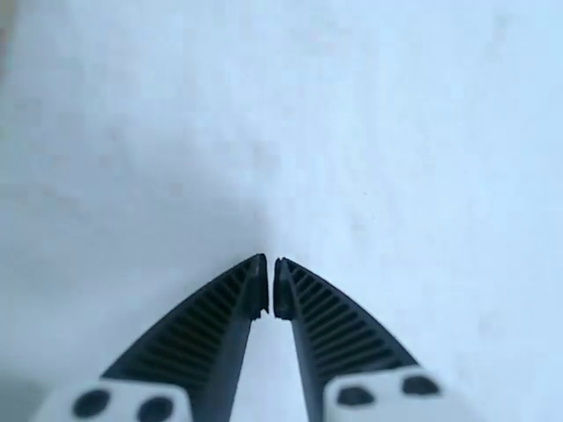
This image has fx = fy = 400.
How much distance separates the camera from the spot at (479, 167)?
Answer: 0.132 m
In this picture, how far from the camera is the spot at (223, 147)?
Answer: 0.118 m
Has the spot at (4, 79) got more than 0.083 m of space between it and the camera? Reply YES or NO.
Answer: YES
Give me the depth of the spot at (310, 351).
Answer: 0.091 m
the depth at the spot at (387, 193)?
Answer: 0.130 m
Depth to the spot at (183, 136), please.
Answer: 0.116 m
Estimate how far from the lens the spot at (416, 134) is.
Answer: 0.126 m
